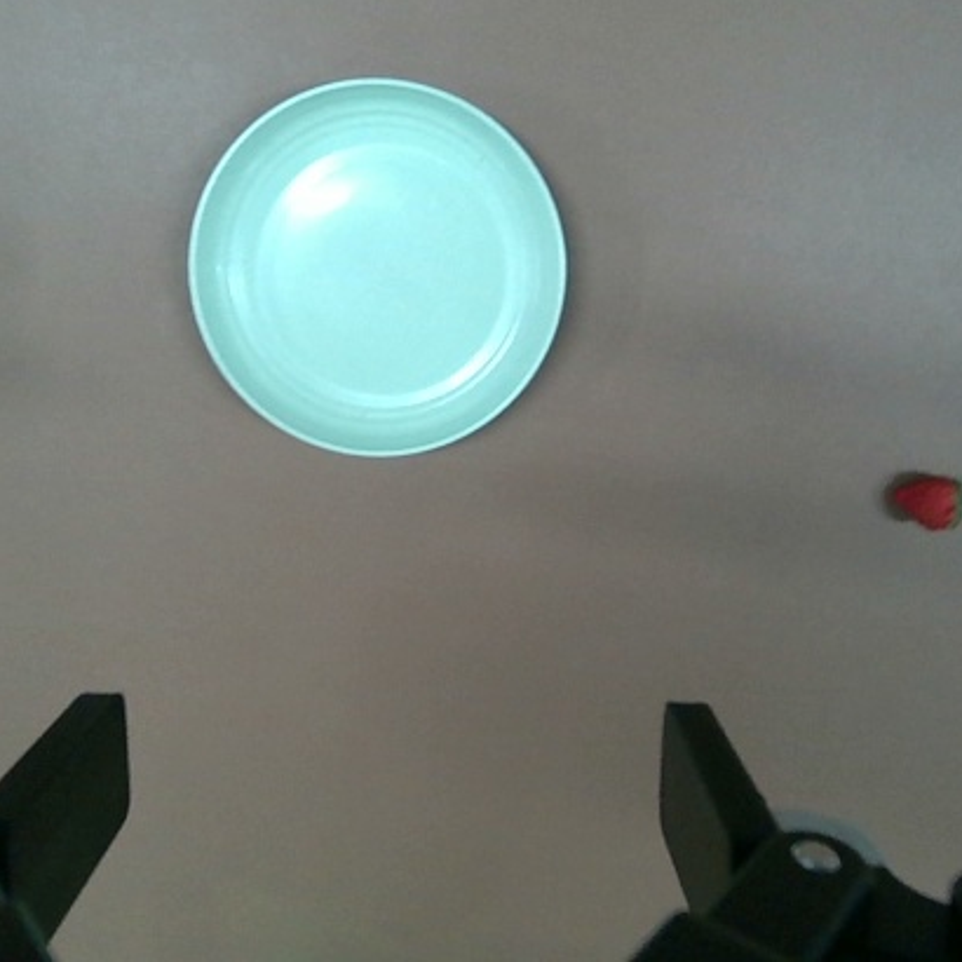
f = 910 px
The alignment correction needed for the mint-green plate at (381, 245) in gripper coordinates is 30 millimetres left and 122 millimetres up.
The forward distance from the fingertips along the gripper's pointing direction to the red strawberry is 346 millimetres.
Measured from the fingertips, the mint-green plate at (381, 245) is 369 millimetres away.
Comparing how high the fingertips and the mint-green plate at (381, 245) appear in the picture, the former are lower.
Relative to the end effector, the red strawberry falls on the right.
